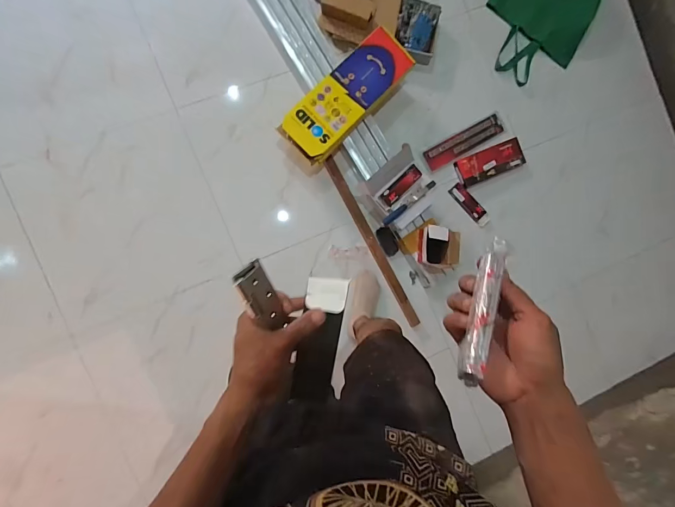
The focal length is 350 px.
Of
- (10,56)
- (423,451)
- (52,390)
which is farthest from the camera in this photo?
(52,390)

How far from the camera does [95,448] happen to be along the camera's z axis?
1.150m

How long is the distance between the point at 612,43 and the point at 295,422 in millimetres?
1700

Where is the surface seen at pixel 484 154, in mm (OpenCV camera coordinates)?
(556, -373, 1328)

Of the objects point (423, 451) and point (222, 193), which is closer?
point (423, 451)

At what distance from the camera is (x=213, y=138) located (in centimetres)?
123.2

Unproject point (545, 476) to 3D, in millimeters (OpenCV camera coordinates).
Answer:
(185, 199, 313)

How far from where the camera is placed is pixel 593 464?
0.310m

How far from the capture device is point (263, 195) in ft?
4.272

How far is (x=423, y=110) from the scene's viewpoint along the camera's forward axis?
4.292 ft

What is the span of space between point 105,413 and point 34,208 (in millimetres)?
706

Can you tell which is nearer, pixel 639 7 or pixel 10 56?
pixel 10 56

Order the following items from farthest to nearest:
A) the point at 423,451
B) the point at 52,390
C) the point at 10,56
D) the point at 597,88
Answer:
the point at 597,88
the point at 52,390
the point at 10,56
the point at 423,451

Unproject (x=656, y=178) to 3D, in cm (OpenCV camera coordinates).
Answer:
(132.3, -31.0, 145.7)

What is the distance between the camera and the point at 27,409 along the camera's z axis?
1.159 m

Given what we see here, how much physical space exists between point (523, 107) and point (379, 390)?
1.350m

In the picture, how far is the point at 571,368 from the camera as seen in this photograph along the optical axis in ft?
4.800

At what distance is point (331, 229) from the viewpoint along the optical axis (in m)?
1.270

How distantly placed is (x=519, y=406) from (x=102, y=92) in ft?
4.562

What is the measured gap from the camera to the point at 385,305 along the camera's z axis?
128.9 cm

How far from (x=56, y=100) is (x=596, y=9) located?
6.227 ft

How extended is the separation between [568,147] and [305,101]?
108.3cm

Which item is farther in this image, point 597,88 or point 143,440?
point 597,88
